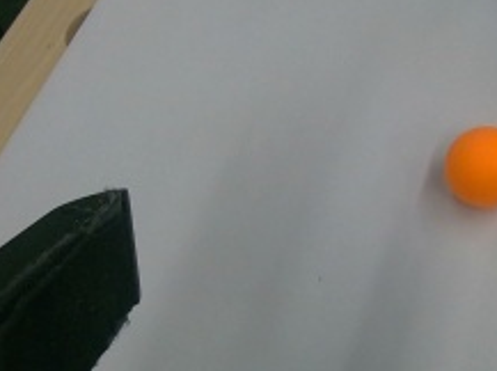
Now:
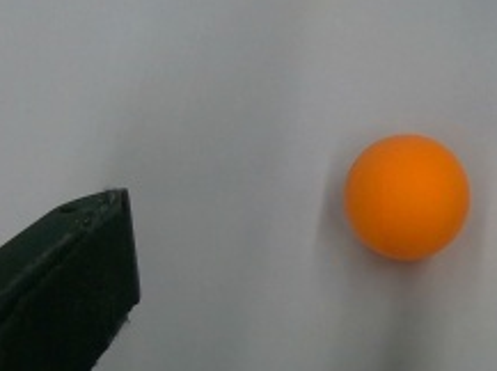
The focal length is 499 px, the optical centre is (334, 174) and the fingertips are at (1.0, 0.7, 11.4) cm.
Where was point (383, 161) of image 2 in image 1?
[471, 142]
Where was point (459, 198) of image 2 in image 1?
out of view
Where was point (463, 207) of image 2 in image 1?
out of view
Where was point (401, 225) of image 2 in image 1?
[480, 178]
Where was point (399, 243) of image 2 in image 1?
[477, 190]
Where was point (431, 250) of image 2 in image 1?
out of view
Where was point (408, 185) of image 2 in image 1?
[487, 156]
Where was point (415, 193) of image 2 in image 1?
[491, 162]
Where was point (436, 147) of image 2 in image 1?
out of view
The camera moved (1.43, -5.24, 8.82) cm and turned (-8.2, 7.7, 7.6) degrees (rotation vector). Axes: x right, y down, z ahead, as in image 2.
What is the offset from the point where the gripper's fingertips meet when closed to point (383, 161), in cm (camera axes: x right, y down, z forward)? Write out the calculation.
Match in image 1: (471, 142)
Lens distortion: small
Without the rotation = (471, 142) rotated by (8.2, -7.7, -7.6) degrees = (393, 58)
Parallax in y = 58 - 161 = -103 px
Pixels from centre = 58 - 174 = -116 px
Depth = (focal length × move down - pixels from centre × move ahead) / parallax = (499 × (-5.24) - (-116) × 8.82) / (-103) = (-2614.76 - (-1023.12)) / (-103) = -1591.64 / (-103) = 15.5 cm
Right of the camera = (x - centre x) × depth / focal length = (383 - 334) × 15.5 / 499 = 1.5 cm
Down from the camera = (y - centre y) × depth / focal length = (161 - 174) × 15.5 / 499 = -0.4 cm
Offset = (right, down, depth) - fingertips = (1.5, -0.4, 15.5) - (1.0, 0.7, 11.4) = (0.5, -1.1, 4.1) cm
Between the fingers? no
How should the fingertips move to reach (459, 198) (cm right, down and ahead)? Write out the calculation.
Match in image 1: out of view, so can't triangulate
Estimated depth ≈ 15.1 cm
Right of the camera = (x - centre x) × depth / focal length = (459 - 334) × 15.1 / 499 = 3.8 cm
Down from the camera = (y - centre y) × depth / focal length = (198 - 174) × 15.1 / 499 = 0.7 cm
Offset = (right, down, depth) - fingertips = (3.8, 0.7, 15.1) - (1.0, 0.7, 11.4) = (2.8, 0.0, 3.7) cm
Between the fingers? no
